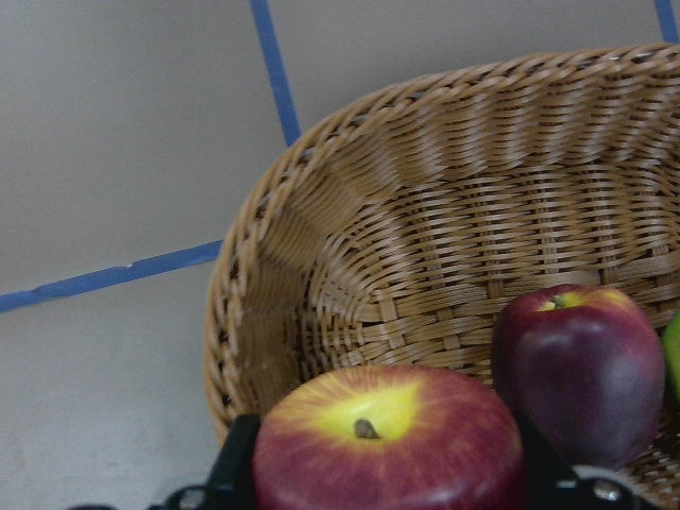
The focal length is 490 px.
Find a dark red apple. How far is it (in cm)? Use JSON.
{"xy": [378, 436], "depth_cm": 13.0}
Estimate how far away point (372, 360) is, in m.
0.277
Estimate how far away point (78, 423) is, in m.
0.275
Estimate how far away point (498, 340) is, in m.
0.243
